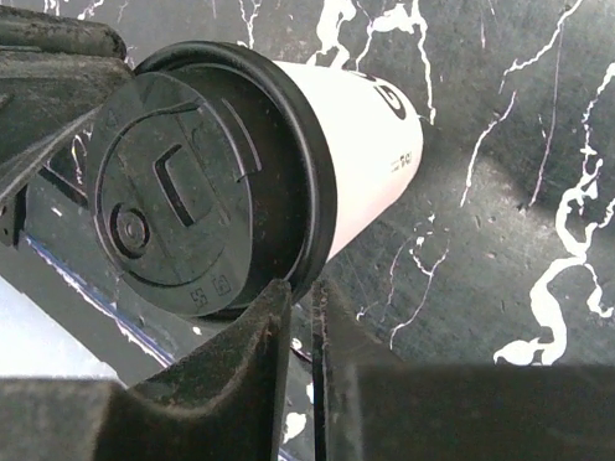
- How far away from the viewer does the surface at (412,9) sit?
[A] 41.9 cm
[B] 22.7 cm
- B
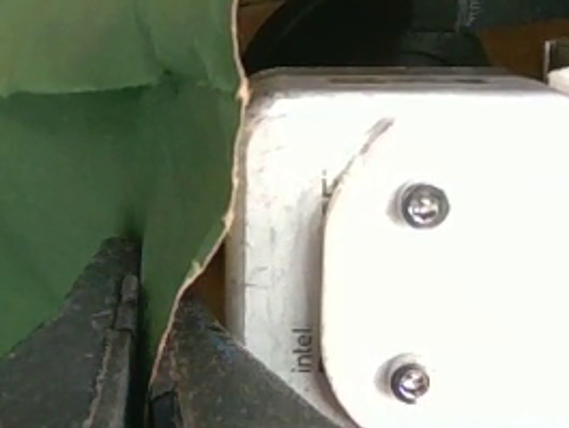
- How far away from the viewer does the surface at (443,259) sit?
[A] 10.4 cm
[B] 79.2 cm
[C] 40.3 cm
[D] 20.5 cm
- A
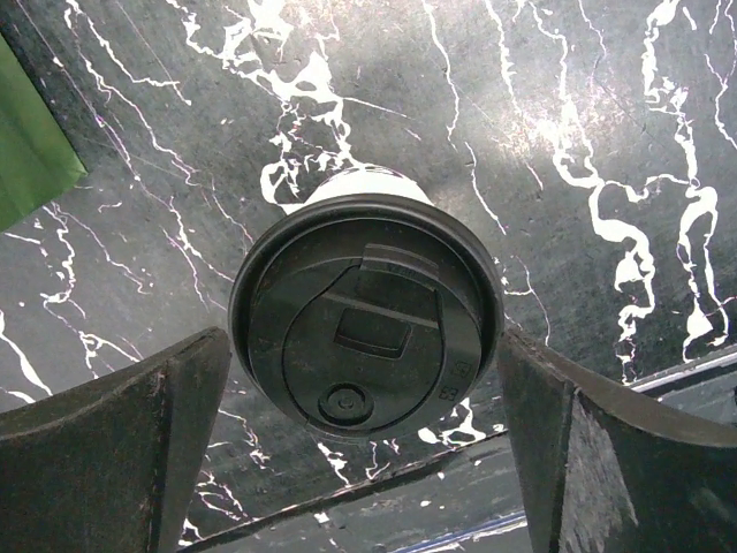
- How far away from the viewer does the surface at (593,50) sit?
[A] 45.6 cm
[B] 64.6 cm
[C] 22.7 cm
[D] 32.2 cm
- C
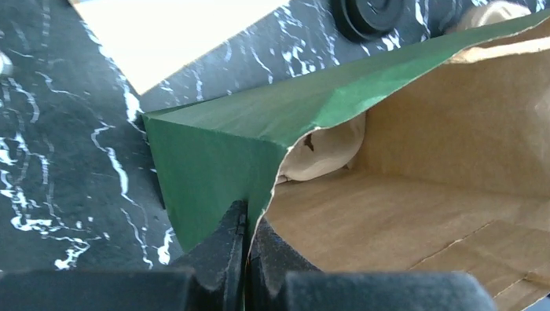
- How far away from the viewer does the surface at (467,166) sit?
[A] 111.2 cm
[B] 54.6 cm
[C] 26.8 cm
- C
